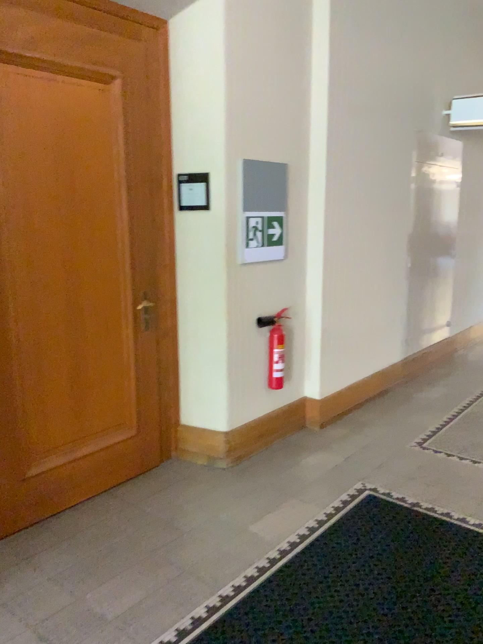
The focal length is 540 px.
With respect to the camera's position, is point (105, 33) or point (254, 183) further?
point (254, 183)

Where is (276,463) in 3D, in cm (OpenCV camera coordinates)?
(22, 91, 331)

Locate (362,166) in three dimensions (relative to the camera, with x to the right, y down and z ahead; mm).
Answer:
(914, -1117, 4039)

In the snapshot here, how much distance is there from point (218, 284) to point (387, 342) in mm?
2212

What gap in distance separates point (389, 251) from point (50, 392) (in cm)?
307

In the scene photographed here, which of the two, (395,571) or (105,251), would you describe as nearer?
(395,571)

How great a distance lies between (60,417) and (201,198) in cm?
139

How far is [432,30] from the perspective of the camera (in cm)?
465

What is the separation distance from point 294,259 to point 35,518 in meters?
2.15

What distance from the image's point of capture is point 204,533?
2578mm

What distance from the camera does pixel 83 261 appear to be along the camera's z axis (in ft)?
8.97

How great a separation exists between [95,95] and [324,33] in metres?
1.60

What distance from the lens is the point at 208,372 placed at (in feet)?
10.5

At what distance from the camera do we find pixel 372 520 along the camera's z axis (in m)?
2.67

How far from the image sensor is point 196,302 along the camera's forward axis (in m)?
3.14

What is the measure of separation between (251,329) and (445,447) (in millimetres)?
1475

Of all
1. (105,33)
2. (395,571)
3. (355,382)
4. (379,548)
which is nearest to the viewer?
(395,571)

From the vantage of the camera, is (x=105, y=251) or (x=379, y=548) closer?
(x=379, y=548)

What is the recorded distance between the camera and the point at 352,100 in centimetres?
381

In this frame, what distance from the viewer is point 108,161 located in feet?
9.14

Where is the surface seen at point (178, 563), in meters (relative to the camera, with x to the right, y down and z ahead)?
(-0.27, 1.09, 2.36)

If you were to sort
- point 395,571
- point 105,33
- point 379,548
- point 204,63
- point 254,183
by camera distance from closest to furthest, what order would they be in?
point 395,571, point 379,548, point 105,33, point 204,63, point 254,183

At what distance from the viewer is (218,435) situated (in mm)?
3260
